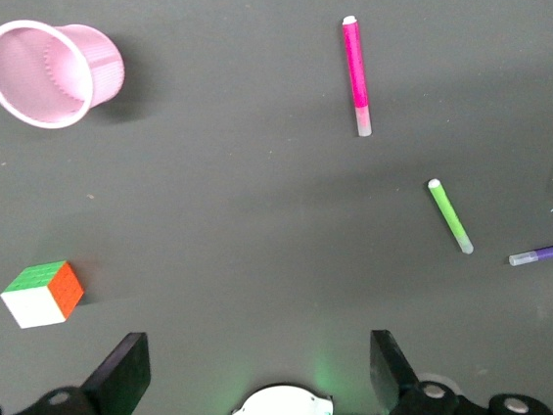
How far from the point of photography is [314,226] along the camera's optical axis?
20.21 inches

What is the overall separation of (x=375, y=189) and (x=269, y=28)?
0.231m

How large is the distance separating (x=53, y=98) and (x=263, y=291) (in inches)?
14.03

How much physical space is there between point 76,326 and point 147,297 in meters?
0.127

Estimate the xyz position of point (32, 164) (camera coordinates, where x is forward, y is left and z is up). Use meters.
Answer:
(0.467, 0.297, 0.052)

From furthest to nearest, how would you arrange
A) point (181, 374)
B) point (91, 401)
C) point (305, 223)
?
point (181, 374) → point (305, 223) → point (91, 401)

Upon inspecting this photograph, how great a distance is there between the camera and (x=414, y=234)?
52.2 centimetres

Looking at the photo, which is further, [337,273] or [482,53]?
[337,273]

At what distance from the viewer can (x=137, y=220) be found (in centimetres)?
50.4

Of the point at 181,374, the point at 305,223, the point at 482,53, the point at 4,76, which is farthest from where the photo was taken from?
the point at 181,374

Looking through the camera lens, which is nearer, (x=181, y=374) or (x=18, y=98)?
(x=18, y=98)

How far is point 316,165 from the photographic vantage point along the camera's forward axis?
0.475 m

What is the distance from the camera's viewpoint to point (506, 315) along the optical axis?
59.3cm

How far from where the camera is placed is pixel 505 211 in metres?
0.510

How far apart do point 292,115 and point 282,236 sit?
163 mm

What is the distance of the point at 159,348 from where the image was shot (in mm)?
605

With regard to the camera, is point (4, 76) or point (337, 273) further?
point (337, 273)

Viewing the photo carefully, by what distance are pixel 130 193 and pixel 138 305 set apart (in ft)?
0.604

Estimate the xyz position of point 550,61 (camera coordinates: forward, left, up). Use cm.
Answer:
(42.5, -31.3, 16.7)

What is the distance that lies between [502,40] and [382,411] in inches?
24.57

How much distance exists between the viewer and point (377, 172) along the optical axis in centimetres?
48.1

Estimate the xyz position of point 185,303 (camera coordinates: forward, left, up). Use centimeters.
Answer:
(56.6, 13.5, -14.4)

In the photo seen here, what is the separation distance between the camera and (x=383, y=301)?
1.882ft
